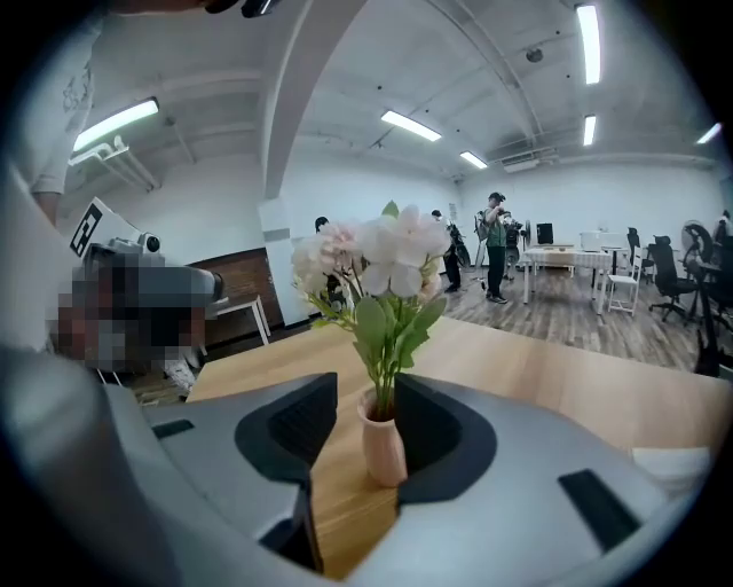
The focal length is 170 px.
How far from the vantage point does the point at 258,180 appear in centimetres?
225.8

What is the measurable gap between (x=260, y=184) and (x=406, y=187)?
10.351ft

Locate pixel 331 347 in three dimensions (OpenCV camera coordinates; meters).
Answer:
(-0.099, 0.167, 0.489)

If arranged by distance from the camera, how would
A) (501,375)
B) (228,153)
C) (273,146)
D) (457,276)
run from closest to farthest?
(501,375) < (273,146) < (228,153) < (457,276)

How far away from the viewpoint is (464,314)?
216.6 cm

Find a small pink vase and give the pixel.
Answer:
(384, 448)

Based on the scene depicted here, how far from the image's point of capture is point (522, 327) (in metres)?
1.498

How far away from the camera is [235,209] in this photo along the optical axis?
84.78 inches

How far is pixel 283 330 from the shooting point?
2654 millimetres

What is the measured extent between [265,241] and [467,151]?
4.210 meters

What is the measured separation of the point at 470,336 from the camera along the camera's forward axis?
0.429m

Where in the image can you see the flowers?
(372, 258)

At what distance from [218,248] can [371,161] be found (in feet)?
10.998

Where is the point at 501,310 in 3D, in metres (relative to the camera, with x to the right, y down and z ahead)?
(1.875, 0.265, 2.023)

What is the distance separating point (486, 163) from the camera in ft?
10.382

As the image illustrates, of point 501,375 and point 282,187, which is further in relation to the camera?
point 282,187

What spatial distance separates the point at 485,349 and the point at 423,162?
4.918m

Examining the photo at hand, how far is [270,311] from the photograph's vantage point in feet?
8.745

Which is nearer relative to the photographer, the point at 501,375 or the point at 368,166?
the point at 501,375
